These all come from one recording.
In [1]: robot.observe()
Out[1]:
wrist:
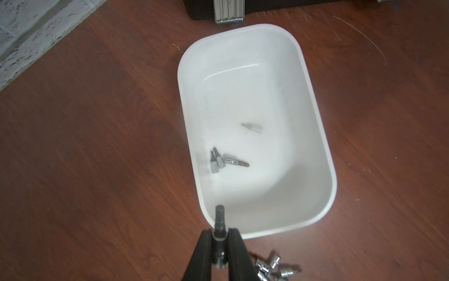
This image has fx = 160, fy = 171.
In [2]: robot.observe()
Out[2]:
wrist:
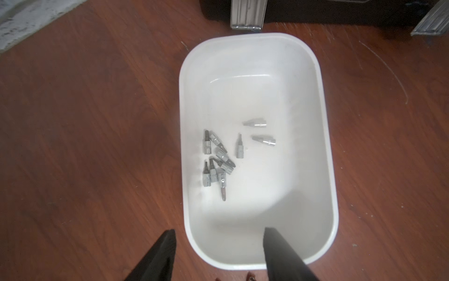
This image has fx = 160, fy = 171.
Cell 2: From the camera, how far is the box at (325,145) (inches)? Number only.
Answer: 7.7
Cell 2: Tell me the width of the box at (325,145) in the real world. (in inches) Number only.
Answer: 7.2
